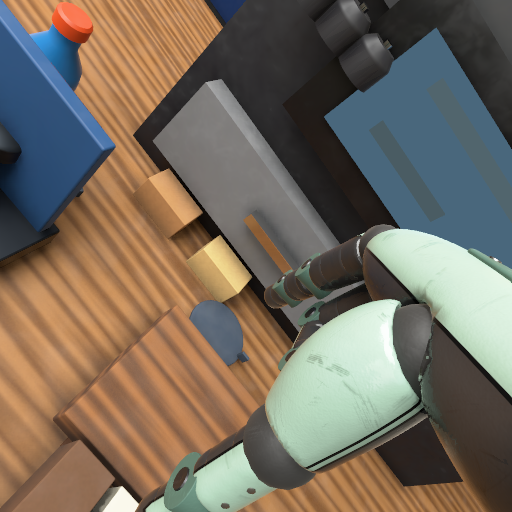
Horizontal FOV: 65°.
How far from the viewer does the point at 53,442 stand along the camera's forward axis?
17.91 inches

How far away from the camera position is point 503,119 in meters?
0.464

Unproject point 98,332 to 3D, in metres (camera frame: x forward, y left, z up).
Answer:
(0.548, 0.217, -0.105)

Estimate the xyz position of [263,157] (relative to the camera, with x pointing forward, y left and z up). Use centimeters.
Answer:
(62.6, -1.2, 15.5)

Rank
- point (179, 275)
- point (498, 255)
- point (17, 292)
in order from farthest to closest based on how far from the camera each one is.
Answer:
1. point (179, 275)
2. point (498, 255)
3. point (17, 292)

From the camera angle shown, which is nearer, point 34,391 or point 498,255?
point 34,391

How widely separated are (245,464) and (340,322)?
39 mm

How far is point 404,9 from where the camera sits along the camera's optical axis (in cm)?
45.6

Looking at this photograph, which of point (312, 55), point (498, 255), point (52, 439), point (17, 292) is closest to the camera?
point (52, 439)

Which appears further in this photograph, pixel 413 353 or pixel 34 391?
pixel 34 391

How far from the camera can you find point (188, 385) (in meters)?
0.562

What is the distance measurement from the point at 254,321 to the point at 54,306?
373mm

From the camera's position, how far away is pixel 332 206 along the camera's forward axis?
0.660m

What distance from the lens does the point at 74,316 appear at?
53.4cm

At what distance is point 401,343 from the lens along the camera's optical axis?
0.241ft

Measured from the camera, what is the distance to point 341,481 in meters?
0.759

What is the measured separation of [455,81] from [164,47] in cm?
75.3

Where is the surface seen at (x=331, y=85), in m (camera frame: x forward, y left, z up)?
(0.525, -0.099, 0.225)

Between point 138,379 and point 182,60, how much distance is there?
32.35 inches

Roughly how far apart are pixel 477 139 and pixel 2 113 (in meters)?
0.544

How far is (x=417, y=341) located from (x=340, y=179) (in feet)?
1.735

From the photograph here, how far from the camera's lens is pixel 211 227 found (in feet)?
2.578

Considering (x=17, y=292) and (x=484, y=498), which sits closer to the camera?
(x=484, y=498)
